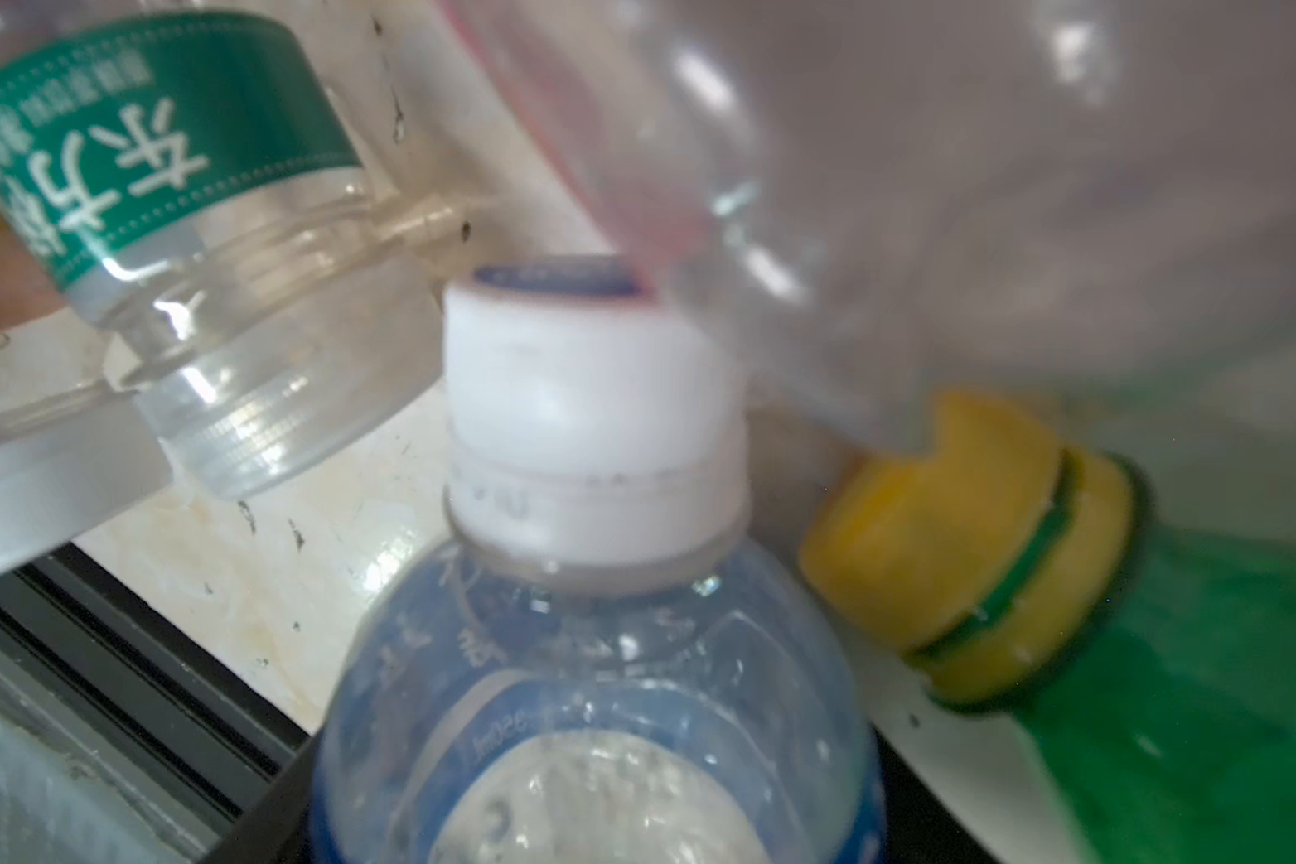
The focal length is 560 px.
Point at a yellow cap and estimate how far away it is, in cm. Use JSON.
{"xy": [966, 547], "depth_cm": 5.4}
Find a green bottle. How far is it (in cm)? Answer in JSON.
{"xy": [1198, 664], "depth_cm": 4.9}
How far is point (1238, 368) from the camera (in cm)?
6.6
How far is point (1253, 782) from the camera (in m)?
0.046
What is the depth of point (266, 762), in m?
0.155
